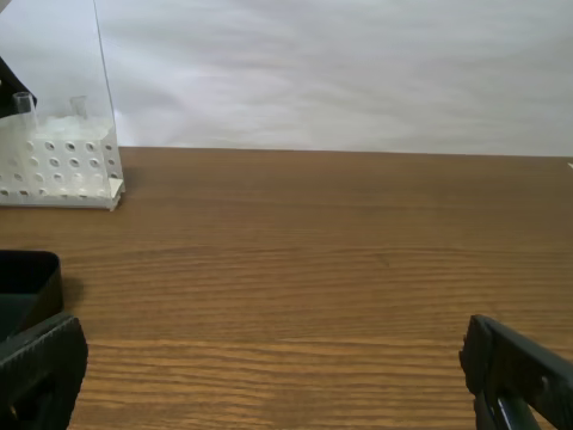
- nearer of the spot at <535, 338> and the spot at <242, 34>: spot at <535, 338>
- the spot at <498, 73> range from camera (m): 0.61
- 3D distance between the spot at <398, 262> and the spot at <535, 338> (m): 0.13
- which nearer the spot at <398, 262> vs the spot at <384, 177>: spot at <398, 262>
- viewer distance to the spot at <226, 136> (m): 0.62
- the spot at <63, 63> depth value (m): 0.54
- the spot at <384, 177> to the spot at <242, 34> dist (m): 0.29
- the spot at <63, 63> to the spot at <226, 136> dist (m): 0.25
